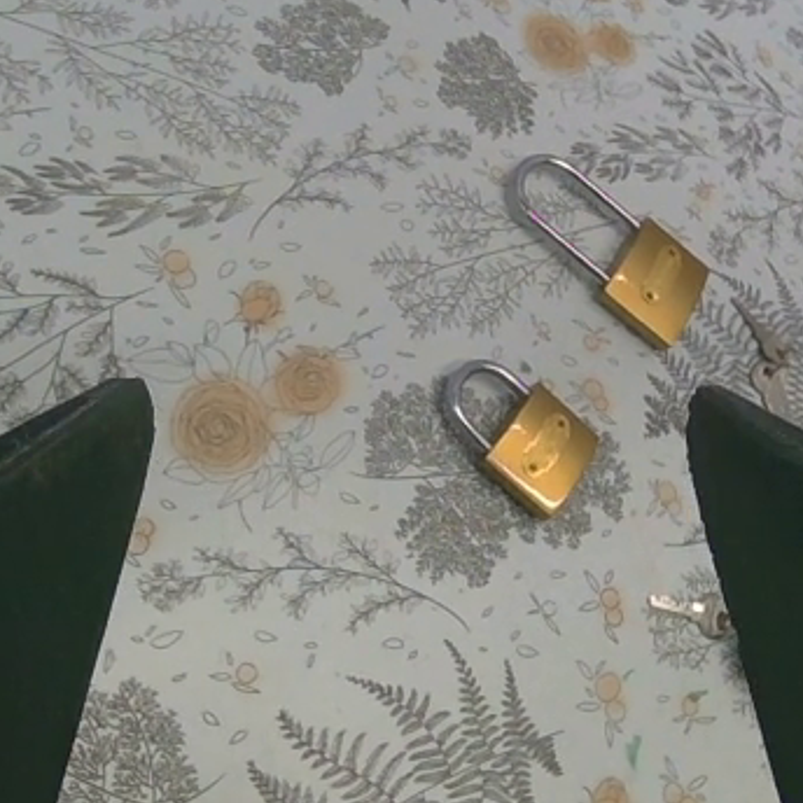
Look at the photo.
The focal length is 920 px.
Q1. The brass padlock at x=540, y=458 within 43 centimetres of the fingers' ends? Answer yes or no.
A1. Yes.

